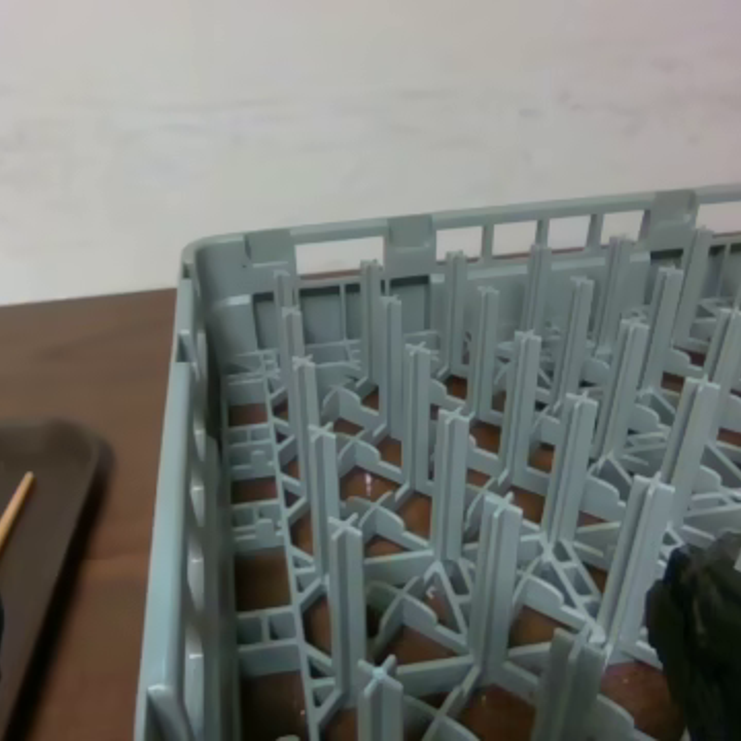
<question>How far must the jaws travel forward to reach the level of the stick? Reply in plain English.</question>
<answer>Ignoring sideways offset, the stick is ahead of the fingertips along the gripper's pointing direction by 24.0cm.</answer>
<question>how far left or right do the fingers have to go to be in line with the stick
Reply in plain English.</question>
<answer>Measured left/right from the fingertips, the stick sits 16.4cm to the left.</answer>
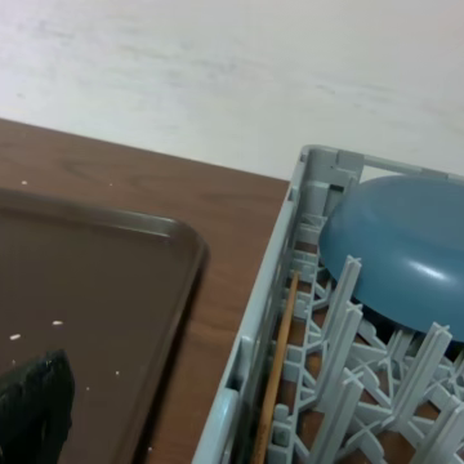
<question>How far must the jaws travel forward to reach the level of the wooden stick? Reply in plain English.</question>
<answer>Ignoring sideways offset, the wooden stick is ahead of the fingertips along the gripper's pointing direction by 10.2cm.</answer>
<question>how far left or right do the fingers have to go to be in line with the wooden stick
Reply in plain English.</question>
<answer>Measured left/right from the fingertips, the wooden stick sits 0.4cm to the left.</answer>
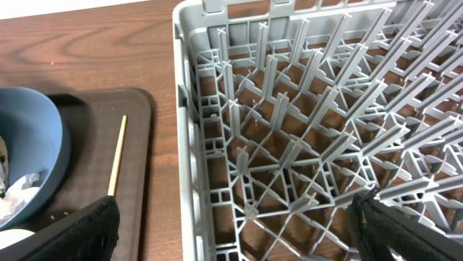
<question>How far must the jaws travel forward to reach the level of the stick? Reply in plain English.</question>
<answer>Ignoring sideways offset, the stick is ahead of the fingertips along the gripper's pointing direction by 18.5cm.</answer>
<question>how far left or right do the fingers have to go to be in line with the stick
Reply in plain English.</question>
<answer>Measured left/right from the fingertips, the stick sits 15.3cm to the left.</answer>
